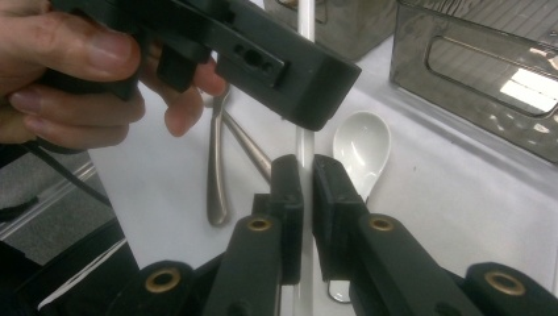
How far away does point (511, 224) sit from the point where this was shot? About 17.7 centimetres.
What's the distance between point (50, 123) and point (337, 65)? About 14.8 centimetres.
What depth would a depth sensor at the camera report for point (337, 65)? About 8.8 centimetres.
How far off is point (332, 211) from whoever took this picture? About 7.0 centimetres.
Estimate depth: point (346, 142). About 22.1 centimetres.
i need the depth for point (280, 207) About 7.1 centimetres.
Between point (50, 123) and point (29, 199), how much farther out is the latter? About 103.3 centimetres.
